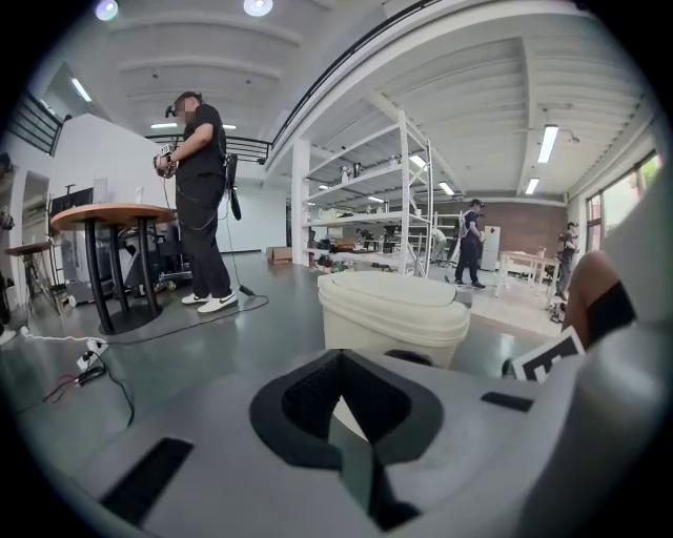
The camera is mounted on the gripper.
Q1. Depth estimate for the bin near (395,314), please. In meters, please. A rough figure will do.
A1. around 0.2 m

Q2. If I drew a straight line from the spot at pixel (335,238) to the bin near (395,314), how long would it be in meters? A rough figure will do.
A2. around 2.3 m

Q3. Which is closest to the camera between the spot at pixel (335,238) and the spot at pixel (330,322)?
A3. the spot at pixel (330,322)

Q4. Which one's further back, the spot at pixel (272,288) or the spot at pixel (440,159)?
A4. the spot at pixel (440,159)

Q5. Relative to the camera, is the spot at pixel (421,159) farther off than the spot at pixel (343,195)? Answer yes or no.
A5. yes

